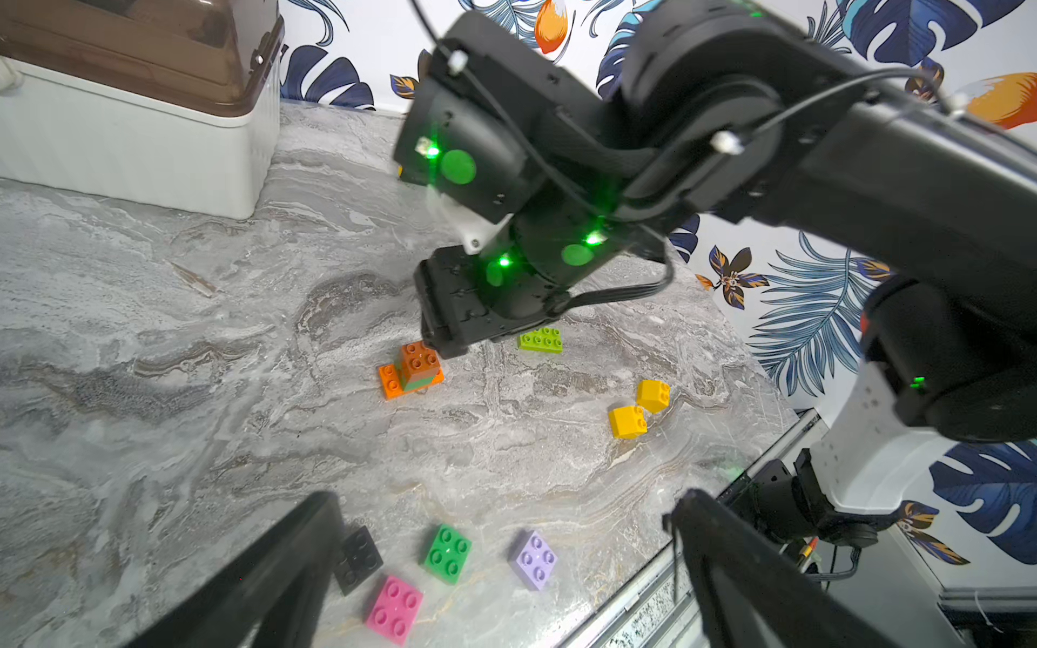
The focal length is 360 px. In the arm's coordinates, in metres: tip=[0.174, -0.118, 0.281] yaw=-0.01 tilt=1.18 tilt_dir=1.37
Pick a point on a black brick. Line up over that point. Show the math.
Black brick: at (358, 558)
Where the gripper would land: (369, 578)
Gap right in the picture ≈ -0.014 m
Gap up in the picture ≈ 0.011 m
Picture right, in the arm's axes = (cos(yaw), sin(yaw)) = (cos(-0.01), sin(-0.01)) = (1.000, -0.010)
Picture up, in the arm's axes = (-sin(yaw), cos(yaw)) = (0.010, 1.000)
Move = gap right × picture right + gap up × picture up = -0.014 × (1.000, -0.010) + 0.011 × (0.010, 1.000) = (-0.014, 0.011) m
Goal = tip + move = (0.174, -0.118) + (-0.014, 0.011) = (0.160, -0.107) m
Distance to move = √((-0.014)² + 0.011²) = 0.018 m
Lined up before moving (within 0.02 m)? 0.018 < 0.02, so yes
